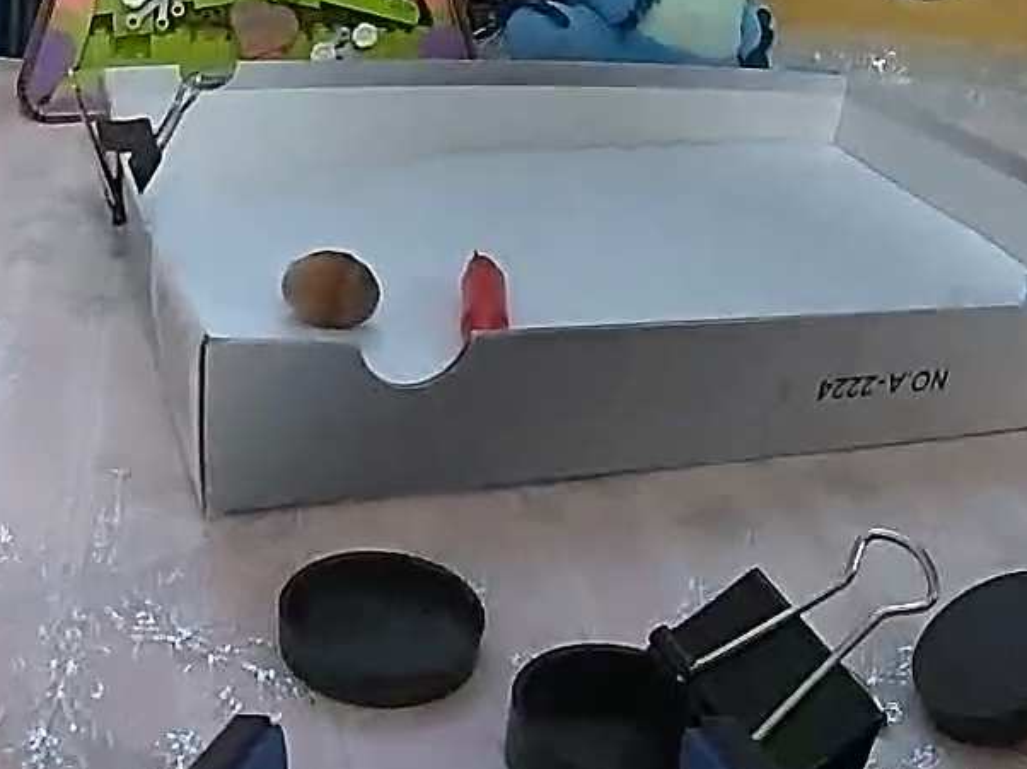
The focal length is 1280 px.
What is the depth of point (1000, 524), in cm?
26.2
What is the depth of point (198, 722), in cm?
18.5
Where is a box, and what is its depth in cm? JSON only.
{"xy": [741, 266], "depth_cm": 37.8}
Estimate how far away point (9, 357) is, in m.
0.279
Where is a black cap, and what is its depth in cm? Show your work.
Pixel: (372, 628)
Endpoints: (277, 618), (482, 641)
Size in the image = √((482 - 277)² + (641 - 618)²) = 206 px
Physical size ≈ 3.4 cm
Distance = focal length × physical size / size in the image = 1280 × 3.4 / 206 = 21.1 cm
